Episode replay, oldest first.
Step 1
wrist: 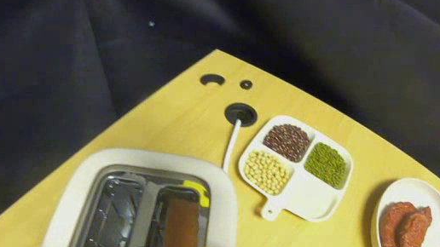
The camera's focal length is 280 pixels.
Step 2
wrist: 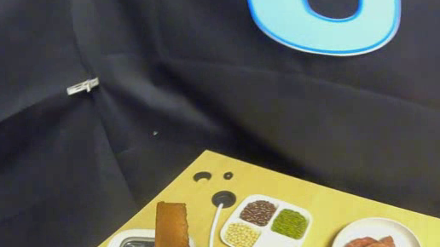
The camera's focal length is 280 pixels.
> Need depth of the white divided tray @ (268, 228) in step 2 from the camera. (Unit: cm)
50.7 centimeters
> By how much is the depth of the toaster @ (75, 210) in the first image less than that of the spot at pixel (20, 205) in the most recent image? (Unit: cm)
50.2 centimeters
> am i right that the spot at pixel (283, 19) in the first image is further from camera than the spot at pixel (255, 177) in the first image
yes
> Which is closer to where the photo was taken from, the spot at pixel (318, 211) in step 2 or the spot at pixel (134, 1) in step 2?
the spot at pixel (318, 211) in step 2
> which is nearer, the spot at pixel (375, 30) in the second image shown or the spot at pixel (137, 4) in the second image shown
the spot at pixel (375, 30) in the second image shown
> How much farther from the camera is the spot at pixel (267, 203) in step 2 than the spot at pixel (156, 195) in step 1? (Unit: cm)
38.7 centimeters
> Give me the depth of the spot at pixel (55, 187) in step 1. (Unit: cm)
33.4 centimeters
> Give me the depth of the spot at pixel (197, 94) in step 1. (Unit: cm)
50.2 centimeters
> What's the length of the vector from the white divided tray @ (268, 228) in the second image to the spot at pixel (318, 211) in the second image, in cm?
13.2 centimeters
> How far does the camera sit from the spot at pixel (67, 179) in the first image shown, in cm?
34.5 centimeters
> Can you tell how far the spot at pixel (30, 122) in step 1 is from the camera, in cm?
65.1 centimeters
